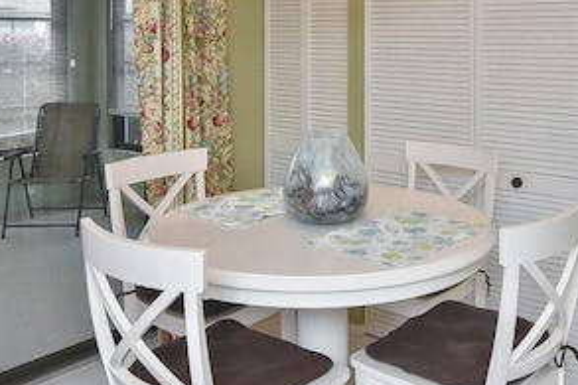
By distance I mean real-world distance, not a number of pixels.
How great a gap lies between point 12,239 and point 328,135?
1669 millimetres

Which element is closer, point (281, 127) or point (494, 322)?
point (494, 322)

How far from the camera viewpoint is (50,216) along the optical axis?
3.51 metres

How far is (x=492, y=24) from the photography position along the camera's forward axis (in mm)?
3028

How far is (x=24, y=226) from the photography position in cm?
342

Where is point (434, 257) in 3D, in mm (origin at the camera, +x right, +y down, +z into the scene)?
(412, 182, 2054)

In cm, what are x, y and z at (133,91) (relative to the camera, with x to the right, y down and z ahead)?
(-72, -48, 356)

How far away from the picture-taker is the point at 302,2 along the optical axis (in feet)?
12.3

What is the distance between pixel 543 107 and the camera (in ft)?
9.60

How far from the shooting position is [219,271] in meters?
1.99

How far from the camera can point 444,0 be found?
3.17 m

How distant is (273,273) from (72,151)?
1.84 meters

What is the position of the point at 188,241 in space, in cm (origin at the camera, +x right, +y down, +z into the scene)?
(-30, 14, 230)

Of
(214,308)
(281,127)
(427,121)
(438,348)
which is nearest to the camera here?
(438,348)

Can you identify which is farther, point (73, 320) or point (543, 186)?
point (73, 320)

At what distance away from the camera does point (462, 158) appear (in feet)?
9.83

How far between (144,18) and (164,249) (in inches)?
75.7

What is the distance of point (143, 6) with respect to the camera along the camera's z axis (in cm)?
333

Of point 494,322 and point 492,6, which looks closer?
point 494,322

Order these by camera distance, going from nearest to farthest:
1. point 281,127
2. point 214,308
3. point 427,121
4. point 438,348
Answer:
point 438,348 → point 214,308 → point 427,121 → point 281,127

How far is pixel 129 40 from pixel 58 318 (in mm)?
1321

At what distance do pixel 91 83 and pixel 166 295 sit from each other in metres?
1.99

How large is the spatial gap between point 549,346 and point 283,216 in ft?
3.36
